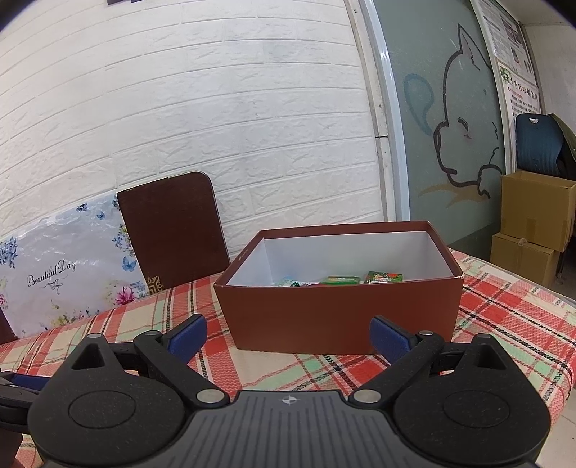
(1) Could you estimate how far the brown box at x=338, y=317 is from the camera?
Solution: 10.8 inches
(2) From the camera, how far is the white brick wall at x=180, y=108?
Solution: 19.0 inches
(3) Let me know the depth of the surface at x=401, y=40.
Solution: 23.8 inches
(4) Of the surface at x=411, y=205 and the surface at x=320, y=377, which is a longer way from the camera?
Solution: The surface at x=411, y=205
(5) What depth would a depth sensor at the camera report for the surface at x=315, y=116?
Solution: 23.9 inches
(6) how far away is the surface at x=486, y=247 from the camera in this shot
Solution: 41.1 inches
(7) Say whether the surface at x=130, y=245 is located less than 42 inches from the camera that shot this. True or false?
Solution: True
(8) What's the z-distance of the surface at x=275, y=194 from the camera?
Solution: 24.6 inches
